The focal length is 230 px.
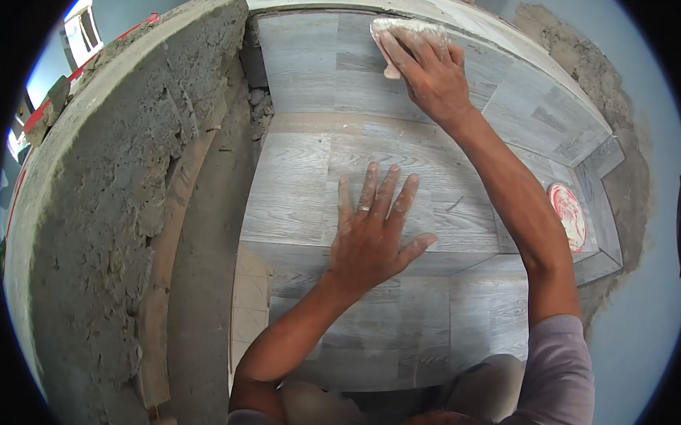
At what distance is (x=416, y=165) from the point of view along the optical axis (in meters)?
0.360

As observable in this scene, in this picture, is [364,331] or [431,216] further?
[364,331]

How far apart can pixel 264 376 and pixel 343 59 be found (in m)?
0.493

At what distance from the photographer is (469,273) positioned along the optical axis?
482mm

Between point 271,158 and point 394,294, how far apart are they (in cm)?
36.6

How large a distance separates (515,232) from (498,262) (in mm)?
348

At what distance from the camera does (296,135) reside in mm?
380

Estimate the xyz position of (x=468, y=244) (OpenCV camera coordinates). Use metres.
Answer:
(0.193, 0.047, 0.304)

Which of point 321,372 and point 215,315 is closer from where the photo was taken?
point 215,315

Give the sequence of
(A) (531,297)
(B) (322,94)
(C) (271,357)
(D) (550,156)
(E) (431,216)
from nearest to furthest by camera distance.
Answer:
1. (A) (531,297)
2. (C) (271,357)
3. (E) (431,216)
4. (B) (322,94)
5. (D) (550,156)

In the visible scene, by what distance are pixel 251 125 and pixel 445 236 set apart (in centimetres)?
41.1

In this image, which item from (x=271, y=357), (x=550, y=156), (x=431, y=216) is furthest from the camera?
(x=550, y=156)

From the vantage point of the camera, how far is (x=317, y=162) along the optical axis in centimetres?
35.4

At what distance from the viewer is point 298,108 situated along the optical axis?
1.302 ft

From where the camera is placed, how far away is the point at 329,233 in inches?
11.98

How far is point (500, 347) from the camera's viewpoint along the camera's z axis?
0.400 m

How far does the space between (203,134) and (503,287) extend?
2.310 feet

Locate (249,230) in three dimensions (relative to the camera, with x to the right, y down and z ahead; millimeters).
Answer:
(-129, 24, 304)

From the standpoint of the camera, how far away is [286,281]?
470 mm

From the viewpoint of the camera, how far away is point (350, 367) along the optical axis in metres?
0.380

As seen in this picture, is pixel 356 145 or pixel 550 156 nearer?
pixel 356 145

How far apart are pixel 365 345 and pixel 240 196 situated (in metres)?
0.387

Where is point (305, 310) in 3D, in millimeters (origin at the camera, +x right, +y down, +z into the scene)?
(-46, 126, 274)
